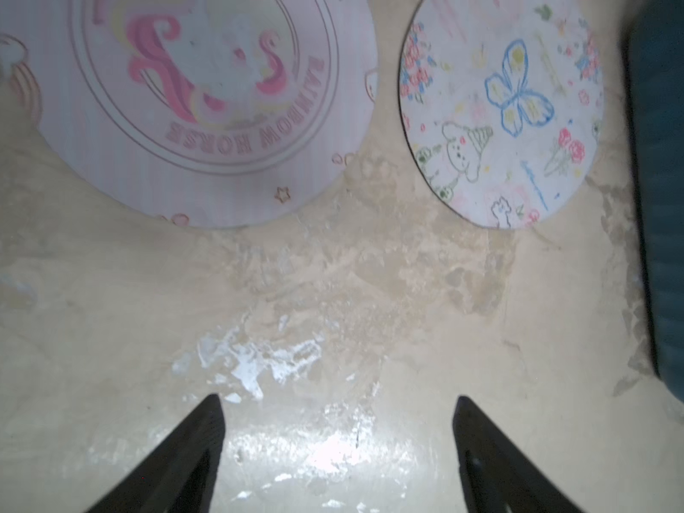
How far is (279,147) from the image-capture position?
153mm

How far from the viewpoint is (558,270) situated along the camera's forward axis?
0.211 metres

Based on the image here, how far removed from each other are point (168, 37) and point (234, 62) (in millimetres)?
30

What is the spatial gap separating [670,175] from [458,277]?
175 mm

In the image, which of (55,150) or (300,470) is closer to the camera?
(55,150)

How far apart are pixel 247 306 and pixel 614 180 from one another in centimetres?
29.0

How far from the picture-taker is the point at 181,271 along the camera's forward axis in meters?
0.147

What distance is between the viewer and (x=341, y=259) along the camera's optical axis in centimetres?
16.7

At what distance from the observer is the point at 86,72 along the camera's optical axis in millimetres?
131

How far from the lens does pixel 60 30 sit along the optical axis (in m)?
0.127

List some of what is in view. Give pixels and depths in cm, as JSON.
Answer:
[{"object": "pink horse coaster", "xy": [197, 98], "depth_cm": 14.2}, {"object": "butterfly coaster", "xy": [500, 111], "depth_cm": 18.9}]

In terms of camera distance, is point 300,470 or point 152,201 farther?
point 300,470

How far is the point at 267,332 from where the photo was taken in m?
0.159

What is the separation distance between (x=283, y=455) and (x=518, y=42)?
289 millimetres

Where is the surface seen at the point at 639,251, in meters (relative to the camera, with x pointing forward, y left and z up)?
(0.234, -0.252, 0.004)

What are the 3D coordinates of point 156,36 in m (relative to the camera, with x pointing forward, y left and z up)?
(0.136, 0.088, 0.097)

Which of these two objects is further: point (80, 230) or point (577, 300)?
point (577, 300)

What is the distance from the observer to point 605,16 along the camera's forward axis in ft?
0.696
